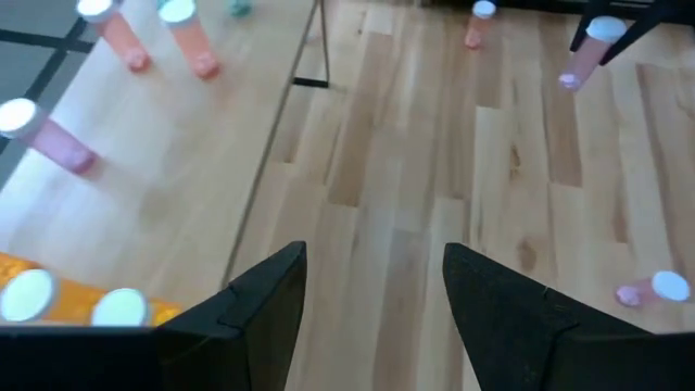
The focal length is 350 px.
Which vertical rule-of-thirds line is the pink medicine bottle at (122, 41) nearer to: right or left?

Left.

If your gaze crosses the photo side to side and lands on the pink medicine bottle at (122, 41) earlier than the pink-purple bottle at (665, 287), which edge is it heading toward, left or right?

Right.

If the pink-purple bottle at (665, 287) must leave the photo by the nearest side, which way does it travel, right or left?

Right.

